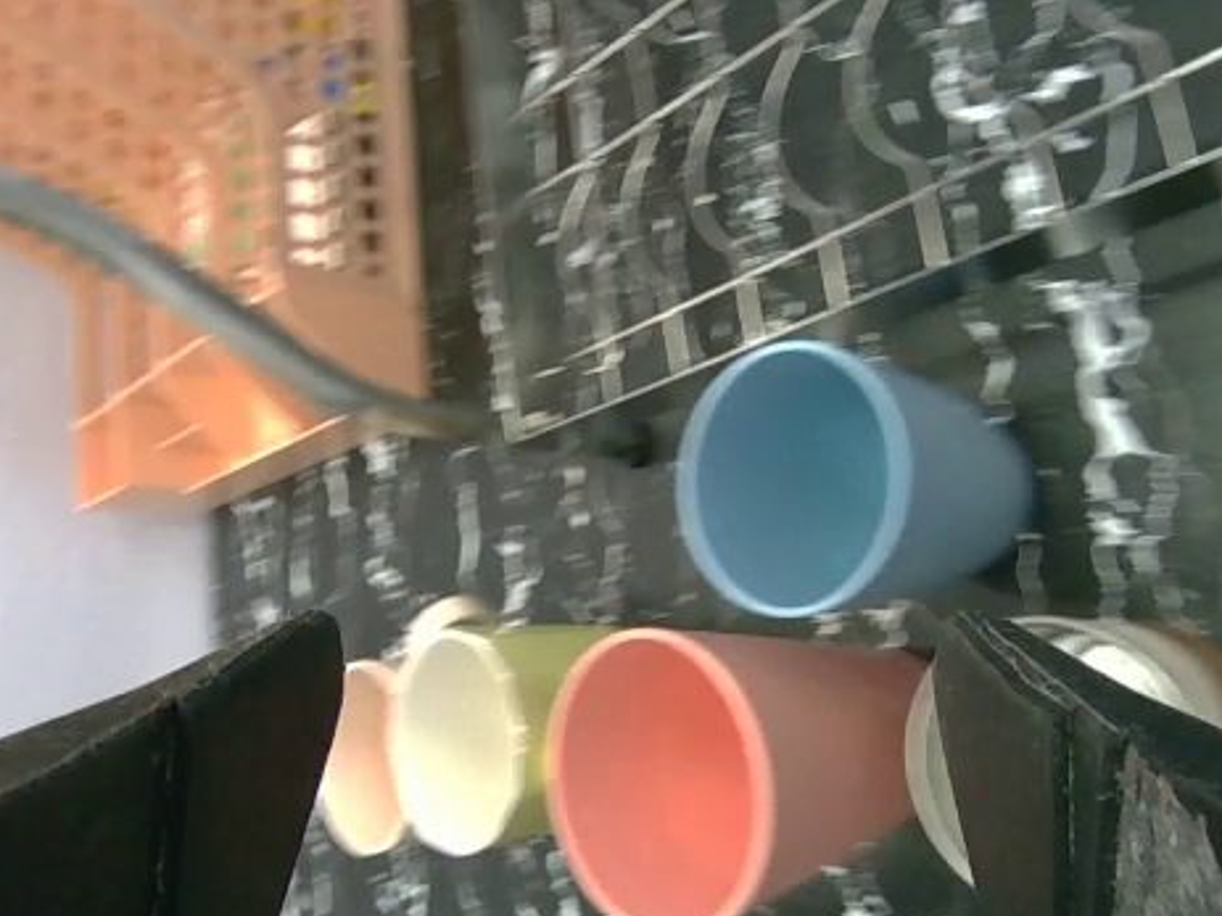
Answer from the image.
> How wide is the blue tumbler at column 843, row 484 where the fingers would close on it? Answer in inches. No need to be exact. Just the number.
3
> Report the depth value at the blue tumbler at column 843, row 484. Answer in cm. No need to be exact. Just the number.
35
